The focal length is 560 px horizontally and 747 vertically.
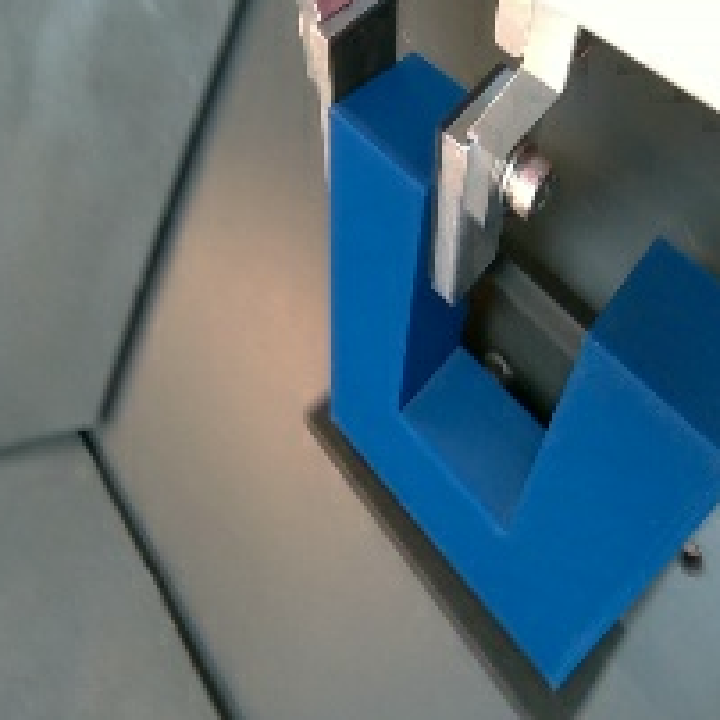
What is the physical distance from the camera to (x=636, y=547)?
0.11 m

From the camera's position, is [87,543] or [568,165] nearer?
[568,165]

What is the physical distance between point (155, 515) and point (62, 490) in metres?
0.07

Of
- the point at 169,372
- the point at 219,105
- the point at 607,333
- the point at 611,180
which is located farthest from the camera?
the point at 169,372

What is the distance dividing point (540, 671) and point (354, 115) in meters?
0.14

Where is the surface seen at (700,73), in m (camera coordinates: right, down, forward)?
(0.041, -0.026, 0.064)

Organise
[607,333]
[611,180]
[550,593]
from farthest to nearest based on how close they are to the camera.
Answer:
[611,180] → [550,593] → [607,333]

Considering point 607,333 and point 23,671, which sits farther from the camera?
point 23,671

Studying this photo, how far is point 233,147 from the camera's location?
29.1 cm

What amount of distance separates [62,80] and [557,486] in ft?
0.95

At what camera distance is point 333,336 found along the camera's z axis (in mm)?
176

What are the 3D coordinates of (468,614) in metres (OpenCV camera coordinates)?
(0.036, 0.063, 0.184)

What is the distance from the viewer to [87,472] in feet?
1.18

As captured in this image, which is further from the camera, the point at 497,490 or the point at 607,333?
the point at 497,490

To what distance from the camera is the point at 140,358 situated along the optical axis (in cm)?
34.0

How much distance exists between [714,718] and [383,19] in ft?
0.61

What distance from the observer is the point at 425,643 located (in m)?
0.23

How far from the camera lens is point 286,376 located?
274mm

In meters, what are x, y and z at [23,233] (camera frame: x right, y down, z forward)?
(-0.188, -0.053, 0.314)

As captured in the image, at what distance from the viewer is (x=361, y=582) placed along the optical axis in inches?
9.88

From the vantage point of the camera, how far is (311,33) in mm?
126

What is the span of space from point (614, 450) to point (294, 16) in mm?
226

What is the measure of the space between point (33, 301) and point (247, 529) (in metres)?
0.16
